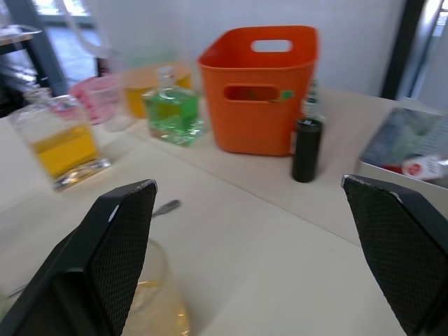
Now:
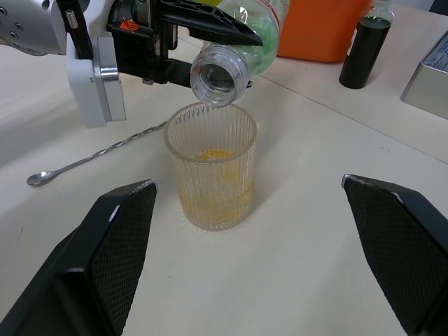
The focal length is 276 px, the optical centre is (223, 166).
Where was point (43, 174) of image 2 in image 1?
out of view
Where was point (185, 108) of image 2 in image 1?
hidden
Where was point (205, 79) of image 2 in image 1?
hidden
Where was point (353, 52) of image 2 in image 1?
[296, 151]
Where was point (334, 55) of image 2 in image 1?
[285, 150]
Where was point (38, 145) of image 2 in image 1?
out of view
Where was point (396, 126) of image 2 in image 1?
[346, 222]
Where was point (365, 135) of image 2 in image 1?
[314, 236]
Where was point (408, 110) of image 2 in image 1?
hidden
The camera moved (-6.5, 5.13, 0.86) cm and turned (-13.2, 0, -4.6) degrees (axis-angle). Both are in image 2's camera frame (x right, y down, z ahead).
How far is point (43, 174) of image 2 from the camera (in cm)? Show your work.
In image 1: out of view, so can't triangulate
Estimated depth: about 29.0 cm
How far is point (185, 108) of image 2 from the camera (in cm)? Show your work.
In image 1: hidden, so can't triangulate
Estimated depth: about 21.3 cm
